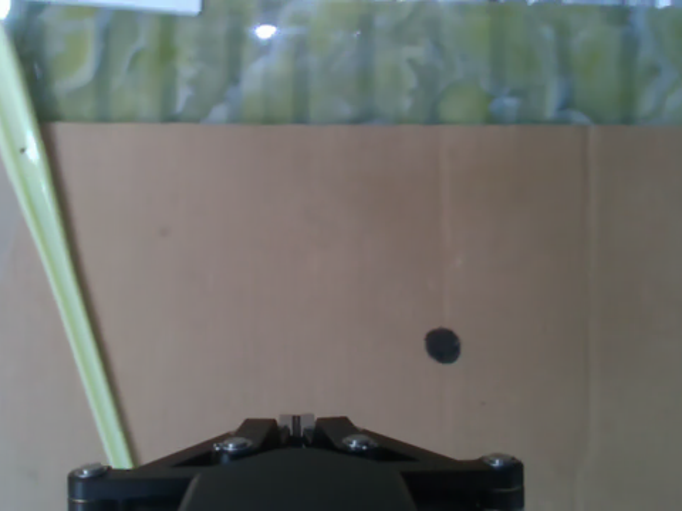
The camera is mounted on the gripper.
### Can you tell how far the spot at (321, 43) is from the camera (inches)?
15.2 in

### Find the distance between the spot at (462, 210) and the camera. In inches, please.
15.2 in

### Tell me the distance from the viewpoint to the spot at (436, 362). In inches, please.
15.3 in

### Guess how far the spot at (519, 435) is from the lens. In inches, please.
15.4 in

